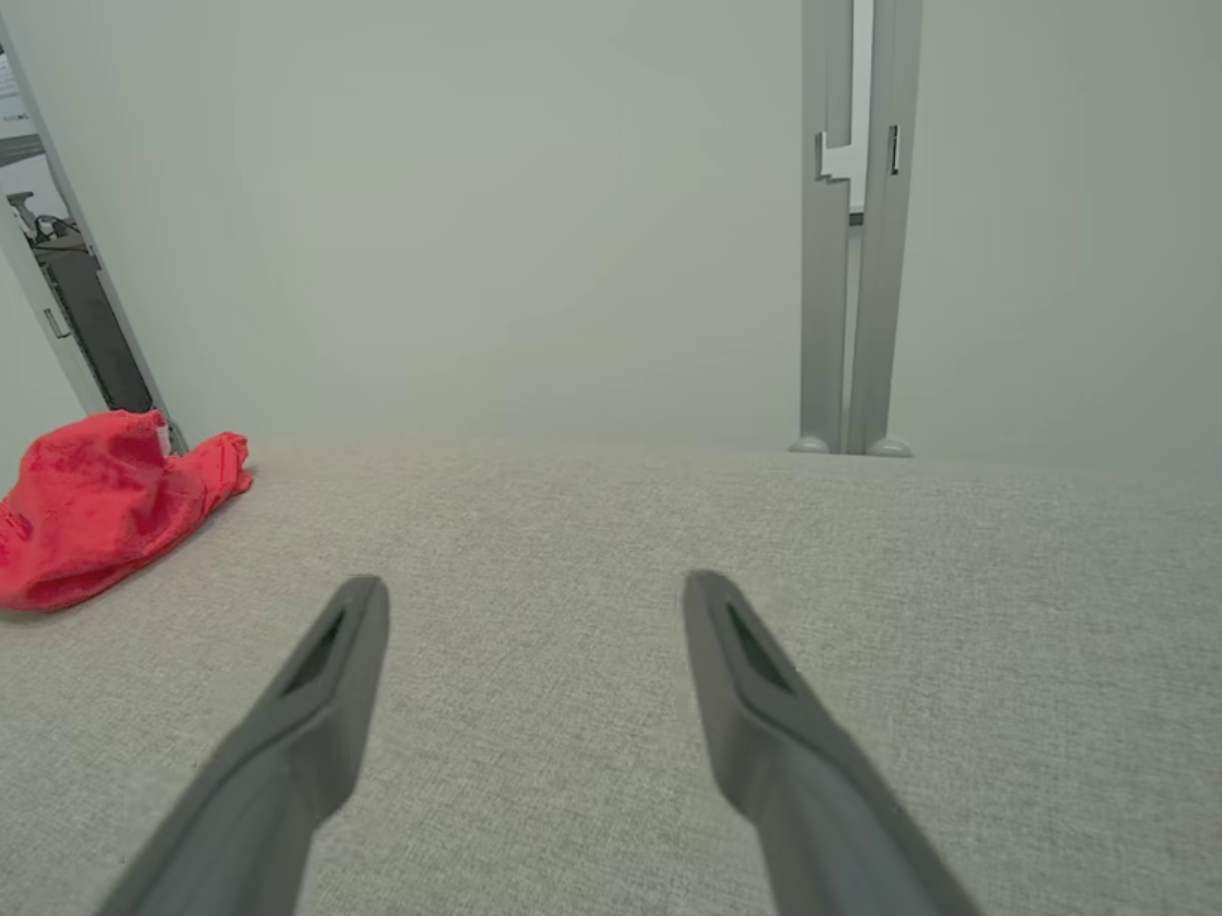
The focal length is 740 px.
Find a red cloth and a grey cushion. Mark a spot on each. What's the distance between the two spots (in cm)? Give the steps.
Red cloth: pixel (105, 504), depth ≈ 42.7 cm
Grey cushion: pixel (1131, 669), depth ≈ 23.5 cm
Offset in the image plane ≈ 43.9 cm
Depth offset = 42.7 - 23.5 = 19.2 cm
Straight-line distance = sqrt(offset in the image plane^2 + depth offset^2) = sqrt(43.9^2 + 19.2^2) = 47.9 cm
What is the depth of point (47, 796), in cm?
29.3
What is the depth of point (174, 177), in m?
0.925
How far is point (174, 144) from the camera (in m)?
0.899
